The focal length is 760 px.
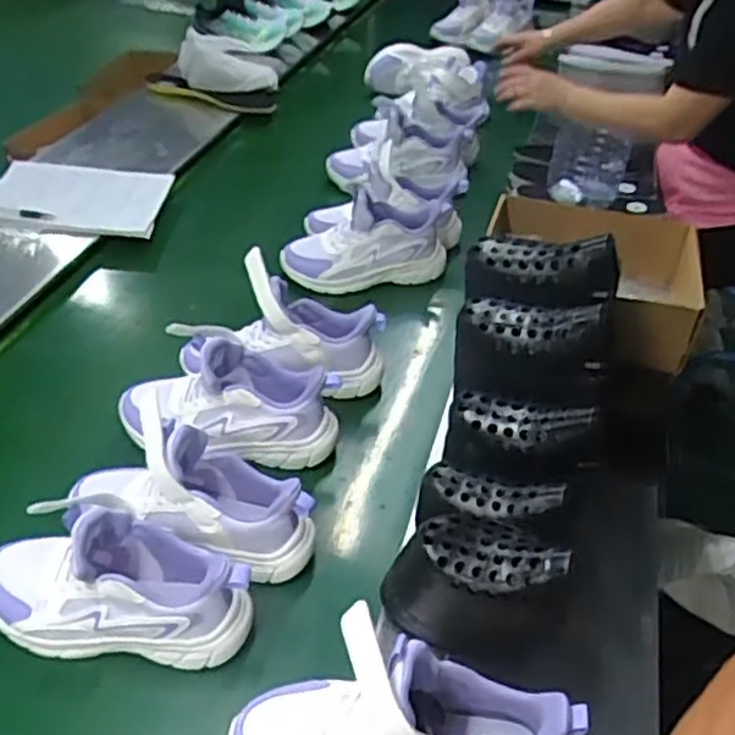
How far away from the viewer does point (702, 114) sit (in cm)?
120.2

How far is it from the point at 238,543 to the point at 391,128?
0.83 metres

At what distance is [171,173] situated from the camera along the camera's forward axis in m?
1.27

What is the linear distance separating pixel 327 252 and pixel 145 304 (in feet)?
0.90

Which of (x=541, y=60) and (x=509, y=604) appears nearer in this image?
(x=509, y=604)

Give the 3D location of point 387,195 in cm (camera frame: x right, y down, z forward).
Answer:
(2.9, -24.9, 110.2)

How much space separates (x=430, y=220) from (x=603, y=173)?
261 mm

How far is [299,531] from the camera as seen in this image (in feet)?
2.30

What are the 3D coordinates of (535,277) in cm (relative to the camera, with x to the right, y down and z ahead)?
(17.1, -9.1, 77.2)

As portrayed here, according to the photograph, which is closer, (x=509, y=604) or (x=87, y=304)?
(x=509, y=604)

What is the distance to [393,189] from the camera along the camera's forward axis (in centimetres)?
110.7

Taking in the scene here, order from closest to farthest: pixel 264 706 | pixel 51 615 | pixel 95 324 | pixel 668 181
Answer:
1. pixel 264 706
2. pixel 51 615
3. pixel 95 324
4. pixel 668 181

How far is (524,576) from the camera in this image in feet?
1.80

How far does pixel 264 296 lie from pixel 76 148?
66.9 centimetres

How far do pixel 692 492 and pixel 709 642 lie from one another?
1.463 ft

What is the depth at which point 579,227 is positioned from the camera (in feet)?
3.44

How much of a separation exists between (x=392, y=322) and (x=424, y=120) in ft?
1.39

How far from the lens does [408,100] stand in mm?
1393

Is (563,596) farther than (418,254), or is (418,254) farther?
(418,254)

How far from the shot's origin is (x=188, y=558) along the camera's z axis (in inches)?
25.77

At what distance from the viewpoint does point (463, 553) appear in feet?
1.87

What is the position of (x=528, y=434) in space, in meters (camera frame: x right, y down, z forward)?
(0.144, 0.060, 0.680)

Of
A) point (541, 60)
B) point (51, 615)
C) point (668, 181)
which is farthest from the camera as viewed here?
point (541, 60)
